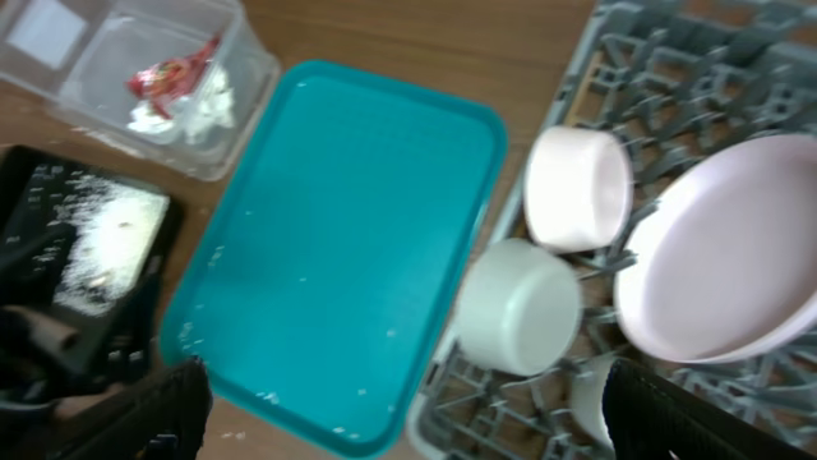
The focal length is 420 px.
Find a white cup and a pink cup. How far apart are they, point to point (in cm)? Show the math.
White cup: at (518, 307), depth ≈ 30.8 cm
Pink cup: at (577, 185), depth ≈ 32.7 cm
Gap in the image plane ≈ 10.6 cm
Depth gap = 32.7 - 30.8 = 1.9 cm
Total distance = √(gap in the image plane² + depth gap²) = √(10.6² + 1.9²) = 10.8 cm
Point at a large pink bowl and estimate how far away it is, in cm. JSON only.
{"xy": [721, 249], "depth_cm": 33.5}
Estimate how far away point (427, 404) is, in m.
0.348
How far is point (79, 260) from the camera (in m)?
0.529
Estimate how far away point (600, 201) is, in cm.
34.2
